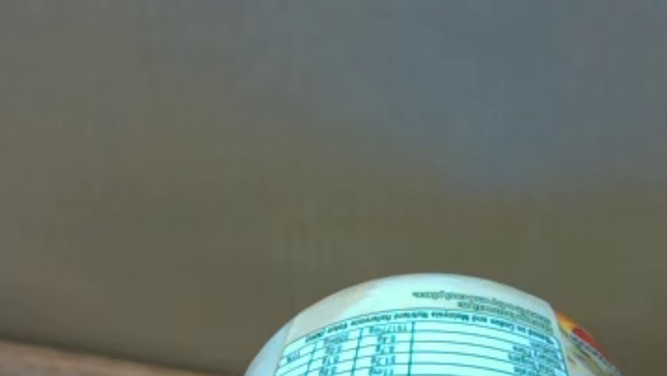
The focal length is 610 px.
depth of pixel column 429, row 231
Answer in centimetres. No need to be exact.
Answer: 22
depth of pixel column 589, row 58
Answer in centimetres. No need to be exact.
Answer: 16
depth of pixel column 421, row 17
Answer in centimetres. No need to be exact.
Answer: 17
depth of pixel column 610, row 375
Answer in centimetres. No need to be exact.
Answer: 8
depth of pixel column 198, row 120
Answer in centimetres. No need to be exact.
Answer: 21
depth of pixel column 43, row 308
Answer in centimetres. No need to be exact.
Answer: 30
Along the viewing direction, how far away is pixel column 550, row 298, in centimetres? No need to be exact.
Answer: 22
